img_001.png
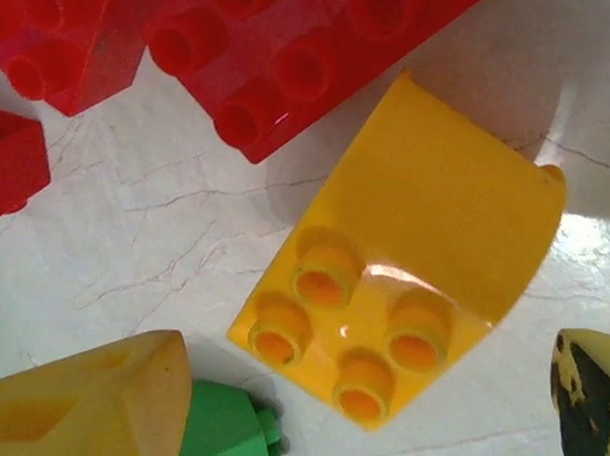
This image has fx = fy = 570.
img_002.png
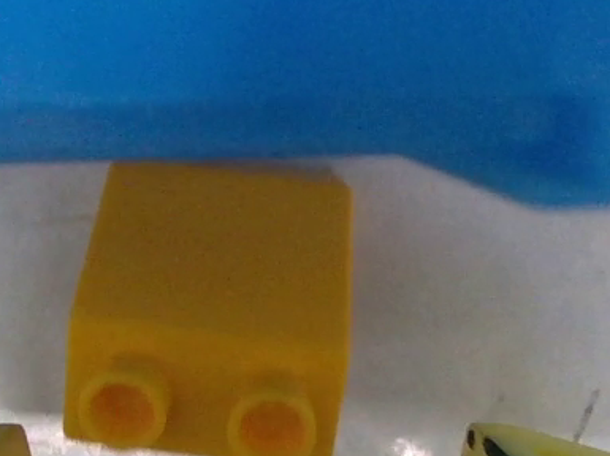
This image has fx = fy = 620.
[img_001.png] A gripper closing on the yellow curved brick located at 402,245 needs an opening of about 33 mm.
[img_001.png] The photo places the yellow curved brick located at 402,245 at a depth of 85 mm.
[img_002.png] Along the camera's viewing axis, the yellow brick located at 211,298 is 73 mm out.
